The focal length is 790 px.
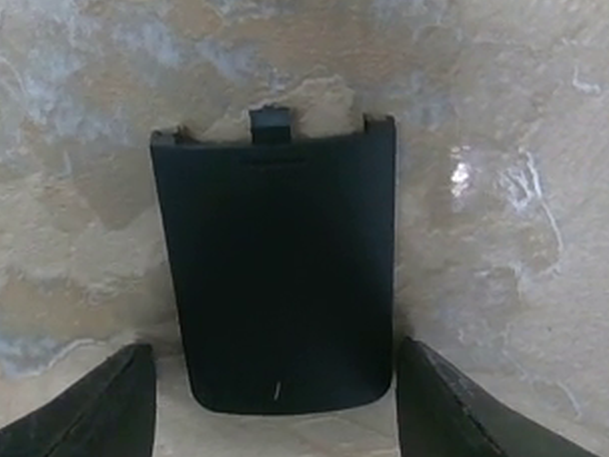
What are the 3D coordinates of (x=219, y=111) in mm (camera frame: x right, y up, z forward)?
(-13, 18, 124)

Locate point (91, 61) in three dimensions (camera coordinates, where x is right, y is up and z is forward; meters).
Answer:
(-0.032, 0.025, 0.119)

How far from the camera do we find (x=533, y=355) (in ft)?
0.495

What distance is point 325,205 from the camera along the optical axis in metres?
0.127

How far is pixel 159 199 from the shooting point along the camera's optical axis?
0.410 ft

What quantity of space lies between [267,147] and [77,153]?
31mm

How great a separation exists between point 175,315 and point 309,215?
0.034 m

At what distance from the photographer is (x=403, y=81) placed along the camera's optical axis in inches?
4.82

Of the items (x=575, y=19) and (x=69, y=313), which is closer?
(x=575, y=19)

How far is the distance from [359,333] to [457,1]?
5.8 centimetres

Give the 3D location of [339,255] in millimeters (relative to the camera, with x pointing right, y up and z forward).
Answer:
(6, -5, 132)

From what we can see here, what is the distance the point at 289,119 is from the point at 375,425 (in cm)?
6.9

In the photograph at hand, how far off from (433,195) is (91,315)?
6.5 cm

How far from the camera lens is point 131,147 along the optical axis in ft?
0.414

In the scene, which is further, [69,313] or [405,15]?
[69,313]

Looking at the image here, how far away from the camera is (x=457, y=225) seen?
136 millimetres

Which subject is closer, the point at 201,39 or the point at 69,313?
the point at 201,39

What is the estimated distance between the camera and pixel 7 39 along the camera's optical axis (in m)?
0.117

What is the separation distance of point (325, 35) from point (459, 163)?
3.1 centimetres

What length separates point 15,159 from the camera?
4.98 inches

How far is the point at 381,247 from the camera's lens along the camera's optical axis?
133mm
